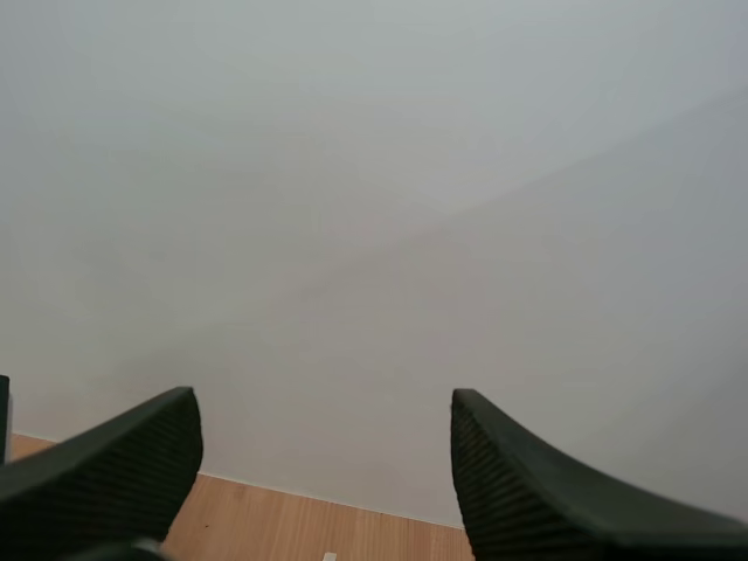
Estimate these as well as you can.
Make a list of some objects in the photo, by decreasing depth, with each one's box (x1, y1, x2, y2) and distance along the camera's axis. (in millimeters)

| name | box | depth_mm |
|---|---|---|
| black object | [0, 388, 202, 561] | 83 |
| black object | [451, 389, 748, 561] | 71 |

